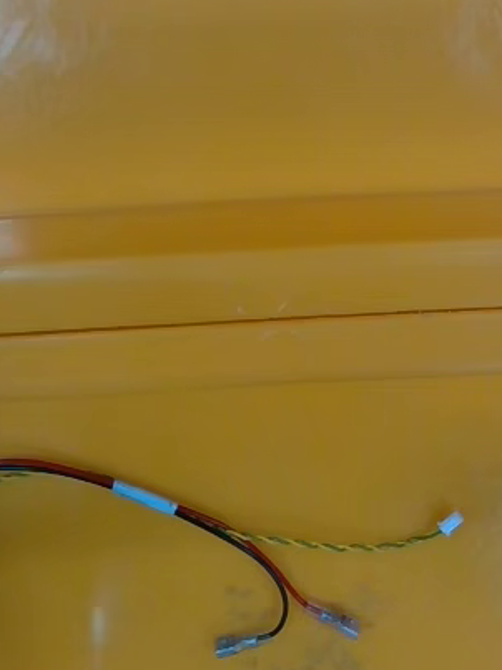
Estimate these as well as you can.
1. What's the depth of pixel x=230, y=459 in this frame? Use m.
0.222 m or so.
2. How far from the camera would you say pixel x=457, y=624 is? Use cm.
It's roughly 23.8 cm from the lens.
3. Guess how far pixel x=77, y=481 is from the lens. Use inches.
It's 8.9 in away.
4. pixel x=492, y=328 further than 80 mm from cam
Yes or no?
yes
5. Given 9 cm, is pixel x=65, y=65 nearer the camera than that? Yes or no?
no
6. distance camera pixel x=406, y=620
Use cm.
About 23.8 cm.
